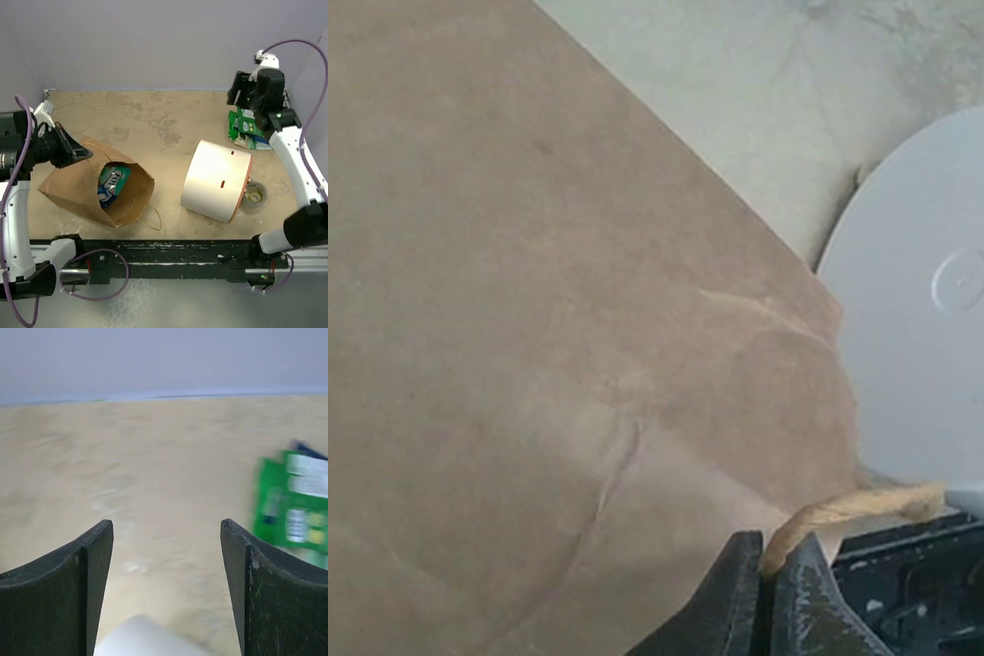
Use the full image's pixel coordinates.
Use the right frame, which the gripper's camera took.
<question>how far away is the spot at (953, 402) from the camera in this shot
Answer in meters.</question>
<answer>0.426 m.</answer>
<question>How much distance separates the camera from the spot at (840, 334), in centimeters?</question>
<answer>51.1 cm.</answer>
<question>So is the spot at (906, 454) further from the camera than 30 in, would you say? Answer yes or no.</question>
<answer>No.</answer>
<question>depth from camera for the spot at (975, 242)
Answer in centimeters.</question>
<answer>45.1 cm.</answer>
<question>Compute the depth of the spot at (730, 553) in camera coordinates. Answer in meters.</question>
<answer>0.126 m.</answer>
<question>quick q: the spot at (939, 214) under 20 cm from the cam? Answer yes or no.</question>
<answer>No.</answer>
